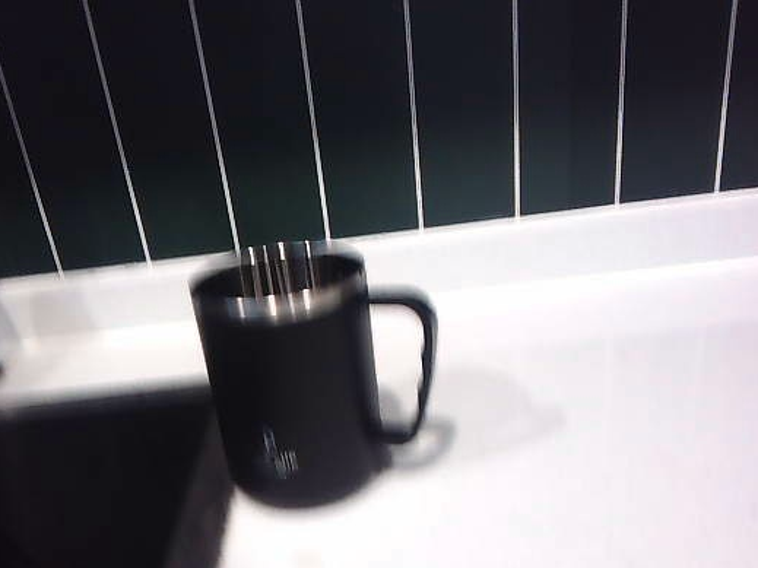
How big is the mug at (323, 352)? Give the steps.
Real size ≈ 13.0 cm
Edge pixels: (300, 243), (352, 490)
Size in pixels = √((352 − 300)² + (490 − 243)²) = 252 px
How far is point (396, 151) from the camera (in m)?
0.52
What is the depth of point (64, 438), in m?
0.46
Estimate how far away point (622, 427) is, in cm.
35.4
